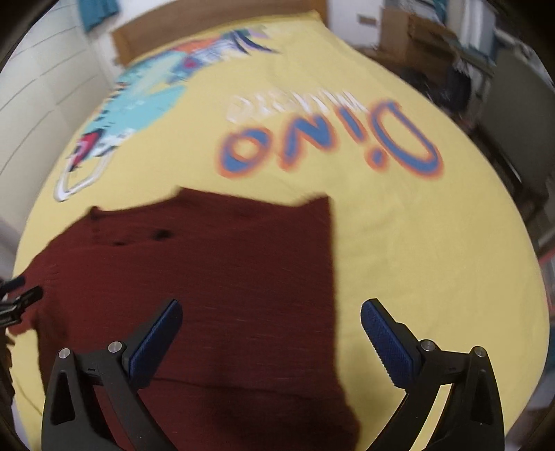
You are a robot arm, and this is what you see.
nearer item, the spot at pixel column 212, row 79 vs the sheet near column 433, row 260: the sheet near column 433, row 260
more distant: the spot at pixel column 258, row 406 or the spot at pixel column 141, row 300: the spot at pixel column 141, row 300
the sheet near column 433, row 260–the spot at pixel column 141, row 300 distance: 30.2 centimetres
the spot at pixel column 179, row 81 vs the spot at pixel column 168, row 281 nearer camera: the spot at pixel column 168, row 281
